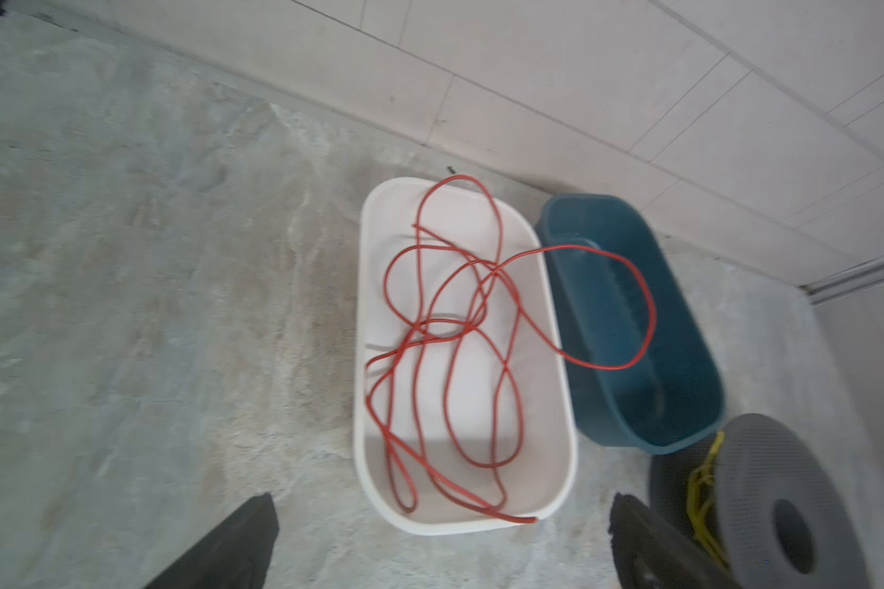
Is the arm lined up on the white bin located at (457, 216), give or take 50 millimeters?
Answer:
Yep.
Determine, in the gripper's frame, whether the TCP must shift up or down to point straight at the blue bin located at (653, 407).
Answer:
Down.
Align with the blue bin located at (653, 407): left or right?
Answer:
Right.
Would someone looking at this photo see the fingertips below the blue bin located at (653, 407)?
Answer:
Yep.
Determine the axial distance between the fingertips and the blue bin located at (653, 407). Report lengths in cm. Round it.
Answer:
24 centimeters.
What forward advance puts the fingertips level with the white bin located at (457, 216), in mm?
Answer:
275 millimeters.
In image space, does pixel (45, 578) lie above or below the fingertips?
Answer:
Below.
